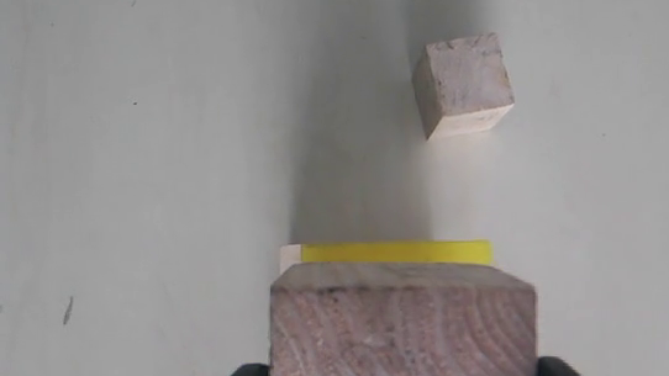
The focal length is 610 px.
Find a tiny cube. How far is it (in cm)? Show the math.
Position in the image: (462, 83)
Edges: (454, 39), (471, 131)
Apparent span = √((471 - 454)² + (131 - 39)²) = 94 px
True span ≈ 5.0 cm
Depth = focal length · true span / apparent span = 610 · 5.0 / 94 = 32.4 cm
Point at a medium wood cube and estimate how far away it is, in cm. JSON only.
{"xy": [404, 365], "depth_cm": 10.3}
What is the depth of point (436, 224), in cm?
33.6
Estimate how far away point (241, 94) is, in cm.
33.3
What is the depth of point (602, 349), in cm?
33.8
